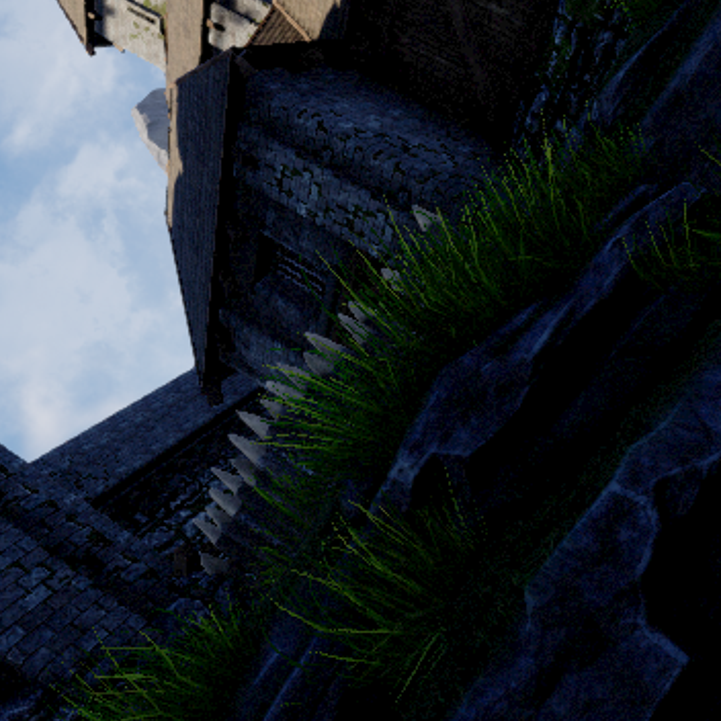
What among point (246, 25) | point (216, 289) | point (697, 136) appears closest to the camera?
point (697, 136)

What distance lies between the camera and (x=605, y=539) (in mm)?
2254

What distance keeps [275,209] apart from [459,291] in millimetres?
9318

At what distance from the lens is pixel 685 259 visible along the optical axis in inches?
152

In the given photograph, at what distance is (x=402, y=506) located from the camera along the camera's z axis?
354 centimetres

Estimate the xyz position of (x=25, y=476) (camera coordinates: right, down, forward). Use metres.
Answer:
(-7.04, 2.59, 15.33)

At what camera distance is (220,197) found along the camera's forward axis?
12.4 metres

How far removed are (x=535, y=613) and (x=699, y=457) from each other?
35.0 inches

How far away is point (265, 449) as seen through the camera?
7380mm

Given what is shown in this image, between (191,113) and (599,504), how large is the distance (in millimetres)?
12992

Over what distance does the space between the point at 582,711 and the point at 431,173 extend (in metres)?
9.59

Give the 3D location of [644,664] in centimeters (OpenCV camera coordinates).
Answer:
(99, 107, 209)

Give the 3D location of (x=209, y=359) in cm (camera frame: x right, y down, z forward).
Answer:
(-306, 6, 1469)

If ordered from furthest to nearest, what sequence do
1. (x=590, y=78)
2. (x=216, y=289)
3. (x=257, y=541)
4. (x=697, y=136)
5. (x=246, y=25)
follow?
(x=246, y=25), (x=216, y=289), (x=590, y=78), (x=257, y=541), (x=697, y=136)

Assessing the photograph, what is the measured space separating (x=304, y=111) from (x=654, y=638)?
419 inches

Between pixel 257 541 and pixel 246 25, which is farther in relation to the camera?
pixel 246 25

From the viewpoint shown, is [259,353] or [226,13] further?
[226,13]

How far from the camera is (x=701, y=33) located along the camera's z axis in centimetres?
464

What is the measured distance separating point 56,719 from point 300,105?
926 cm

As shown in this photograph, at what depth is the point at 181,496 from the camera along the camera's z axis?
78.2 ft

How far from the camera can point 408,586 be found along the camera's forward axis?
10.4 ft

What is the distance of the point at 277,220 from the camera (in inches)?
494

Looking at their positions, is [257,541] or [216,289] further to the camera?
[216,289]
